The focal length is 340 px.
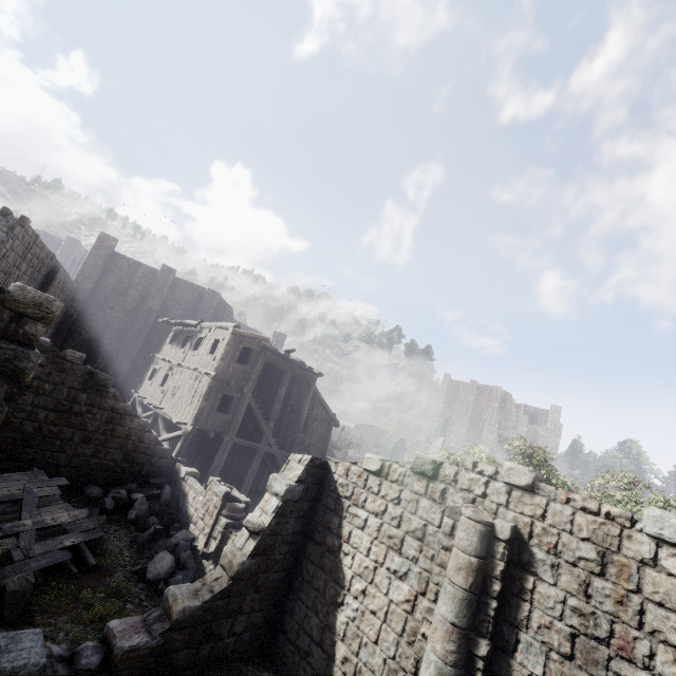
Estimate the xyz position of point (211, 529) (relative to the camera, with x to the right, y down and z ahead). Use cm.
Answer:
(-456, 692, 1220)

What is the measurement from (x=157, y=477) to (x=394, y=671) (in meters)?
12.6

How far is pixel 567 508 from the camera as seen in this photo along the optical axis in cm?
646

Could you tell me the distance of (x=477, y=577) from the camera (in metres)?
6.52

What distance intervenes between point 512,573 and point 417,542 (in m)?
2.04

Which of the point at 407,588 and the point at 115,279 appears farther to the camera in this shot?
the point at 115,279

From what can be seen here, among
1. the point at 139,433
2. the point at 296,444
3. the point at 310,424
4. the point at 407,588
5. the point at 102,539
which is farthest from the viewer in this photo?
the point at 310,424

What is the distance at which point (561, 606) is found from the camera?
5980 mm

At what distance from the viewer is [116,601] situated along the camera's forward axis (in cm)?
881

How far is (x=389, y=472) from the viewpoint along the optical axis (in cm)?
905

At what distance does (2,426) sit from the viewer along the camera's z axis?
11.9m

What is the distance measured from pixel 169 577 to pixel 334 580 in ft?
18.3

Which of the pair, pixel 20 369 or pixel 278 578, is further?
pixel 278 578

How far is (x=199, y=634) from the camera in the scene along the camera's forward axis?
7766 millimetres

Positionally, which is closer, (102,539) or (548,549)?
(548,549)

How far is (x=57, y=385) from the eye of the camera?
42.3 feet

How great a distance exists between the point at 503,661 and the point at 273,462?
18624 mm

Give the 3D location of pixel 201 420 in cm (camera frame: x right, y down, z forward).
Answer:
(-706, 428, 1745)

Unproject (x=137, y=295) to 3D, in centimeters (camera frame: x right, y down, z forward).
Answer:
(-1737, -371, 2933)

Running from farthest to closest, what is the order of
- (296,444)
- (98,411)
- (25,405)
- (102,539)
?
(296,444) > (98,411) > (25,405) > (102,539)

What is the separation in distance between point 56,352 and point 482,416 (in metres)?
63.0

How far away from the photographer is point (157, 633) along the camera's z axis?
7.12 meters

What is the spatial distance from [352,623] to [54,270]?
21.2 m
